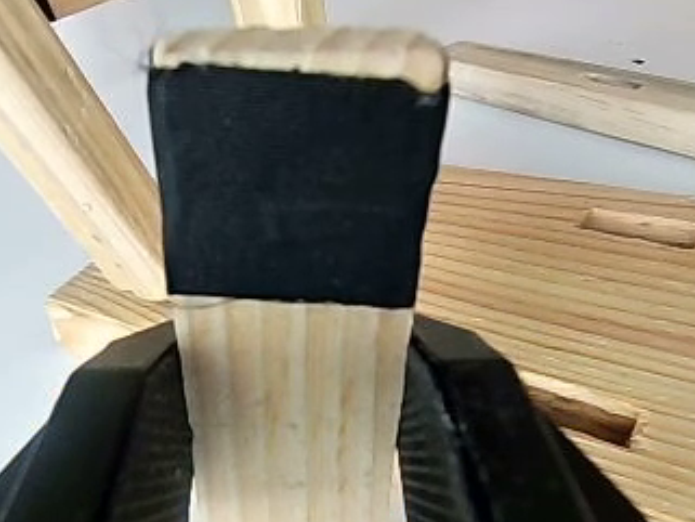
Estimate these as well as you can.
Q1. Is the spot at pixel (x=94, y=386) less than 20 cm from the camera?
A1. Yes

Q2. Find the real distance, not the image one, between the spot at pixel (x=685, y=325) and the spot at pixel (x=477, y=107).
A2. Approx. 20.8 cm

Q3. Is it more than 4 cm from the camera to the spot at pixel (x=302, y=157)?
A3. Yes

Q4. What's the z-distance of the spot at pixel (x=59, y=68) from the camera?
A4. Approx. 16.9 cm

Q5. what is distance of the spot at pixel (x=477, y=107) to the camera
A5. Approx. 37.0 cm

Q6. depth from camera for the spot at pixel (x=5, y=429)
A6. Approx. 22.1 cm

